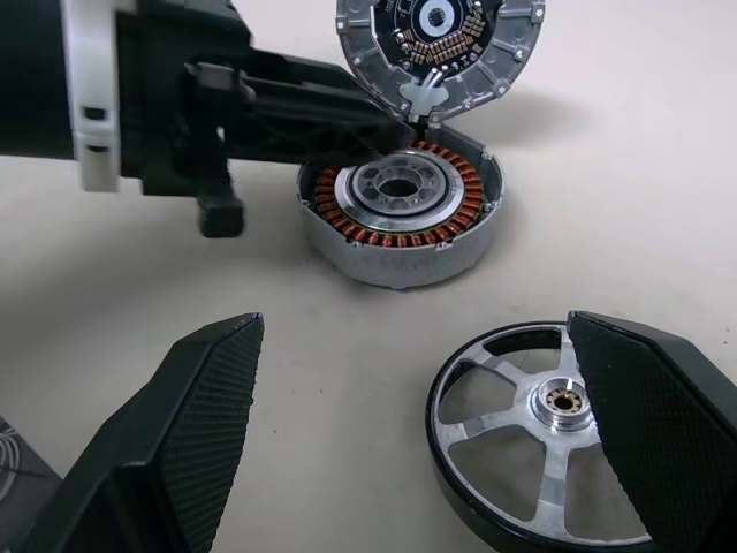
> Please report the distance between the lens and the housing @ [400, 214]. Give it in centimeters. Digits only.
19.9
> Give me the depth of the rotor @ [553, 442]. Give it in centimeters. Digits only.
13.2
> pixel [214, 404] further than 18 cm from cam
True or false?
false
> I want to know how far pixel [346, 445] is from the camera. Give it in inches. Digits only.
6.3
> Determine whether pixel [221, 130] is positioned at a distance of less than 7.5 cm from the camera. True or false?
false
